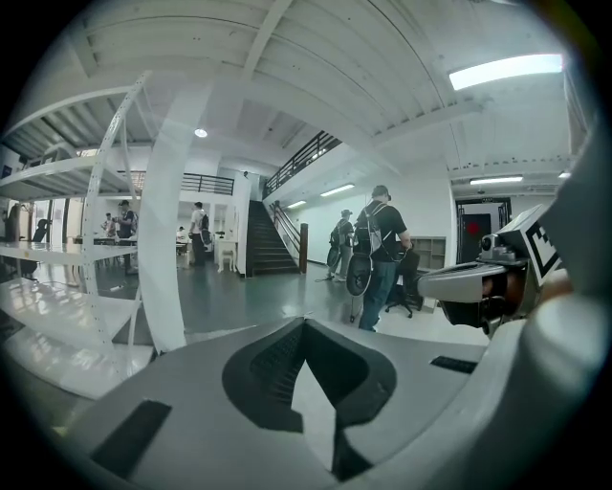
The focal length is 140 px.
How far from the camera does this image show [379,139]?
1877 millimetres

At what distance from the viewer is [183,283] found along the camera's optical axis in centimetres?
200.2

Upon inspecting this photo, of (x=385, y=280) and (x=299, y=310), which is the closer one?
(x=385, y=280)

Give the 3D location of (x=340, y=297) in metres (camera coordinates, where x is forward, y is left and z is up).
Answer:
(2.101, -0.543, -0.827)

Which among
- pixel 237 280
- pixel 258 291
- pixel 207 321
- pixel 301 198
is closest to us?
pixel 207 321

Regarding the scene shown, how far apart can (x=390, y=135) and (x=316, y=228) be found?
3777 millimetres

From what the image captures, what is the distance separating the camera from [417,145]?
5.938ft

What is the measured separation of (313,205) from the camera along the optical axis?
17.612ft

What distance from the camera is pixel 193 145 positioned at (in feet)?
14.56

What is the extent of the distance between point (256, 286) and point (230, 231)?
2.43 m

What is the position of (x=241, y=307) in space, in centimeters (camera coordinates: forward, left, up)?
(156.0, 76.7, -77.2)

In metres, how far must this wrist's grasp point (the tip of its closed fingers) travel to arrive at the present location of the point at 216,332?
1.42

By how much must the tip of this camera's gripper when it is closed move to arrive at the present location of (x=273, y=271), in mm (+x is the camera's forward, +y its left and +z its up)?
(3269, 789, -619)

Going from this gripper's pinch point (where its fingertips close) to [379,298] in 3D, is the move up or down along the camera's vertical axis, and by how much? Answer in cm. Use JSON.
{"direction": "down", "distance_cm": 52.3}

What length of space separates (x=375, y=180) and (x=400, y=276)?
7.874 feet

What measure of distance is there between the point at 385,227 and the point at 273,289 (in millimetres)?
1908

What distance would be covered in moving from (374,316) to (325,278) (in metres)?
1.78

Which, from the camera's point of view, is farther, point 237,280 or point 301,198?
point 301,198

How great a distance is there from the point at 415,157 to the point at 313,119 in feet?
7.06

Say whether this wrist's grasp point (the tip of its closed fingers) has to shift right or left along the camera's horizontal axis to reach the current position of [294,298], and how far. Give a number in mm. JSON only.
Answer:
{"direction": "left", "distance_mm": 173}

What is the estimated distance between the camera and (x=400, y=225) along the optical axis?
4.047ft

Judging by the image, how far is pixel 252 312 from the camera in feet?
4.89

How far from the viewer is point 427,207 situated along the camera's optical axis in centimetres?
226.4

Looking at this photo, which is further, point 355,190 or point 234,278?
point 355,190

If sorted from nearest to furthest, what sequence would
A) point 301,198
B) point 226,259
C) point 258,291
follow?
point 258,291 → point 226,259 → point 301,198

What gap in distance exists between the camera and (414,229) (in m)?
2.51

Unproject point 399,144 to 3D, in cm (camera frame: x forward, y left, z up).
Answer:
(188.4, -157.6, 167.4)
